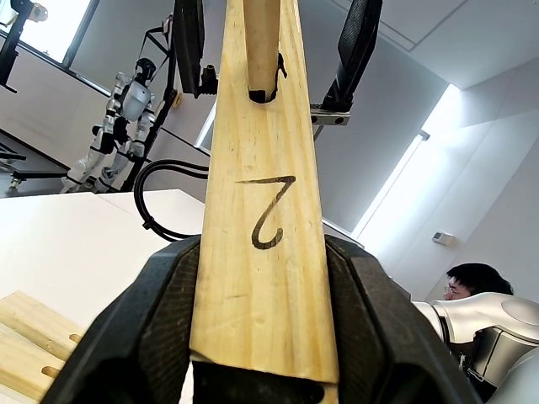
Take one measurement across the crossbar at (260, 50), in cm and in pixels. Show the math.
True span ≈ 1.2 cm
Opposite edges: (247, 50), (278, 50)
Span in pixels = 278 − 247 = 31 px
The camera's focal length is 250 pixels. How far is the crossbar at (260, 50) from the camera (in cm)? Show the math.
Distance from the camera = focal length × true span ÷ span in pixels = 250 × 1.2 ÷ 31 = 9.7 cm
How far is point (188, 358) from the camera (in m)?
0.071
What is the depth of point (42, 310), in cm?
32.4
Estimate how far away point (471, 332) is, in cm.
28.3
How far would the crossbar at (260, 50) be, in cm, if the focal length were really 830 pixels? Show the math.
Distance from the camera = focal length × true span ÷ span in pixels = 830 × 1.2 ÷ 31 = 32.1 cm
